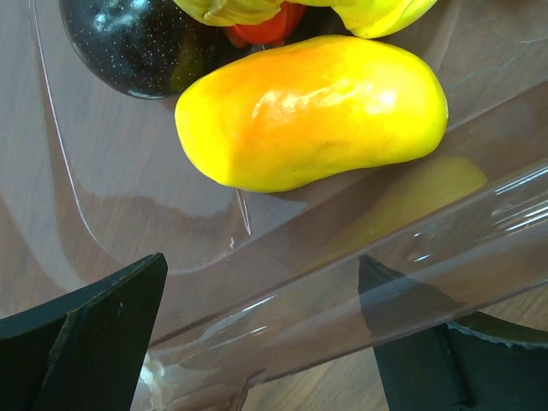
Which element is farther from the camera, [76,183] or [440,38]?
[76,183]

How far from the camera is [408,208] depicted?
0.180 m

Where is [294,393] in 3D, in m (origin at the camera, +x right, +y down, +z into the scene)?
(0.010, 0.128, 0.229)

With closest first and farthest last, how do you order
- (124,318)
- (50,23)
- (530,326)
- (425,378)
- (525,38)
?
1. (425,378)
2. (124,318)
3. (525,38)
4. (530,326)
5. (50,23)

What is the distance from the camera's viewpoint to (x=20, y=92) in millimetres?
229

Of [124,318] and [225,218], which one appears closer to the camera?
[124,318]

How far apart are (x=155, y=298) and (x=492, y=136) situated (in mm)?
172

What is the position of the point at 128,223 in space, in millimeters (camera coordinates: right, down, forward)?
(-105, 11, 232)

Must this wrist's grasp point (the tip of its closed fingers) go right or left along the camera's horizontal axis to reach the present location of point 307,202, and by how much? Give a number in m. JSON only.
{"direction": "right", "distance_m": 0.025}

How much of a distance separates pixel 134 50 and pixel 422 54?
0.438 feet

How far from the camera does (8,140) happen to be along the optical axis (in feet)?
0.796

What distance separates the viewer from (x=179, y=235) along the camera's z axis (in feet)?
0.732

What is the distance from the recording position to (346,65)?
4.94 inches

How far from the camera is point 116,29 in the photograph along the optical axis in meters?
0.136

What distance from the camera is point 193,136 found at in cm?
14.5

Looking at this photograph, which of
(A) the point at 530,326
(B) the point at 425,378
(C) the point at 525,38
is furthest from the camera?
(A) the point at 530,326

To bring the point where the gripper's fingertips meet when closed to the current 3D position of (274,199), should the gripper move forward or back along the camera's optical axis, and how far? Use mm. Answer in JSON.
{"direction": "forward", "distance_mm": 51}

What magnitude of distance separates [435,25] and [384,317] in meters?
0.137

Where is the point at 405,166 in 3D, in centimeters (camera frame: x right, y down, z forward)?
(6.6, -2.2, 17.5)

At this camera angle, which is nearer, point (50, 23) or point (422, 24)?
point (422, 24)

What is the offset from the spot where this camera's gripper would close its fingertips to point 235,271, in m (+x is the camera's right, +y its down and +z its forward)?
(-0.020, 0.017, 0.070)

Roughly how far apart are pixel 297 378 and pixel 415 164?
0.159 metres

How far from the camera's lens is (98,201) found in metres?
0.234

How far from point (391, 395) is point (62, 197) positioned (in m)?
0.247

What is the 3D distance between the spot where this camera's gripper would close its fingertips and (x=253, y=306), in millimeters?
82

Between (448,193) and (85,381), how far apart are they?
17.1cm

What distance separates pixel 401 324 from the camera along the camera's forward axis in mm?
99
